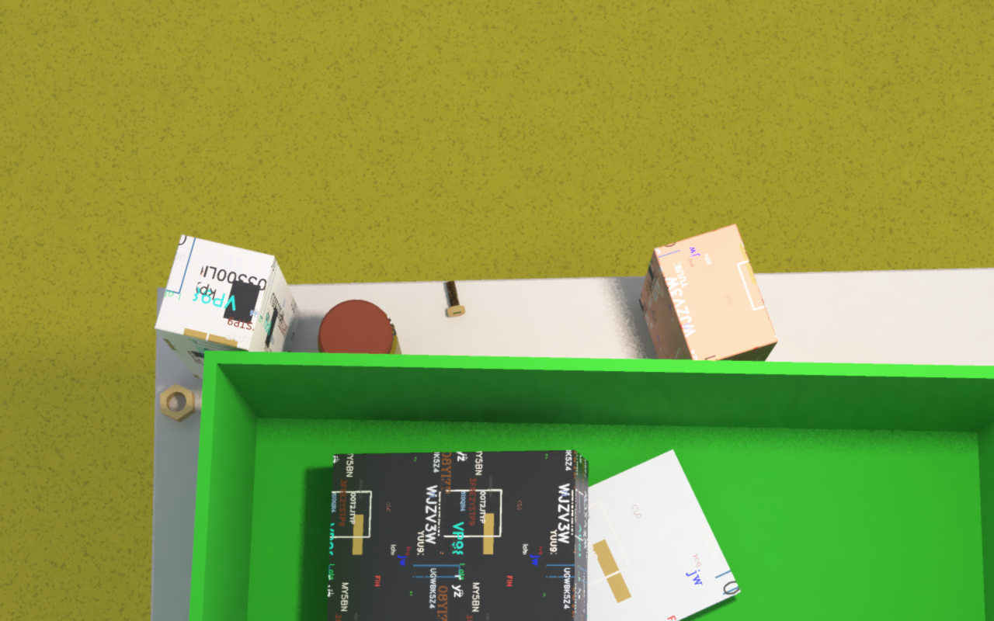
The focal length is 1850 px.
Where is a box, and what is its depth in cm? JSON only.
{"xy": [706, 301], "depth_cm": 135.5}
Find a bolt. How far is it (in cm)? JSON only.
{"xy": [453, 300], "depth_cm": 151.3}
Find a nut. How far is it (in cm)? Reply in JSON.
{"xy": [173, 393], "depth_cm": 149.5}
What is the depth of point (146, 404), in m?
2.469
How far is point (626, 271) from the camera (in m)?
2.509
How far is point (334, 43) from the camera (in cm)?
258.7
